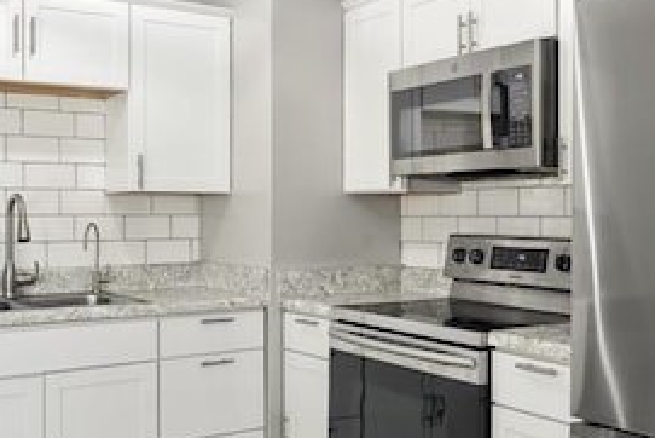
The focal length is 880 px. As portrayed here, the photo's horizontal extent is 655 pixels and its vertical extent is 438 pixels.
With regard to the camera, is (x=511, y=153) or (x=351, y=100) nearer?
(x=511, y=153)

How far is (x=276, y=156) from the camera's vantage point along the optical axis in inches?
142

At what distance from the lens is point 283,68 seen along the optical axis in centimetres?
365

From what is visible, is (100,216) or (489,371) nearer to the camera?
(489,371)

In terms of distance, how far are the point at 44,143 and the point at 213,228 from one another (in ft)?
2.72

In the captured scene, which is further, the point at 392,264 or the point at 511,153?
the point at 392,264

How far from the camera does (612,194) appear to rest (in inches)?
83.4

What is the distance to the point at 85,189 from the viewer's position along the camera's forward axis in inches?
151

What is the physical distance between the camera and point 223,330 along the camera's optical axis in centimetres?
353

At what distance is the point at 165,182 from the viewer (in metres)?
3.70

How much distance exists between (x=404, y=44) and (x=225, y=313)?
1.28 meters

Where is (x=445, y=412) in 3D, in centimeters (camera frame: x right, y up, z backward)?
(36, -60, -273)

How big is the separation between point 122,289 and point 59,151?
663mm

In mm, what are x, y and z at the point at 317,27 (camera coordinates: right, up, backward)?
(-45, 814, -3763)

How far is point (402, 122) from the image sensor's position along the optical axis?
11.2 feet

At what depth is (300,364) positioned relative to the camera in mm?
3539

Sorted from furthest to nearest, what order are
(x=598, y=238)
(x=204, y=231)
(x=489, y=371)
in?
(x=204, y=231) → (x=489, y=371) → (x=598, y=238)

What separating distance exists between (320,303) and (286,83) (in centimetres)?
93

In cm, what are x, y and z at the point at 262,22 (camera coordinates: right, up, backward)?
(-28, 82, -368)

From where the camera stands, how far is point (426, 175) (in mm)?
3274

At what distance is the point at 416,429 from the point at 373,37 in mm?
1638

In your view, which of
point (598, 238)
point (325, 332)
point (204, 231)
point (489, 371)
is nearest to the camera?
point (598, 238)

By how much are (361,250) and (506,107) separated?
1181mm
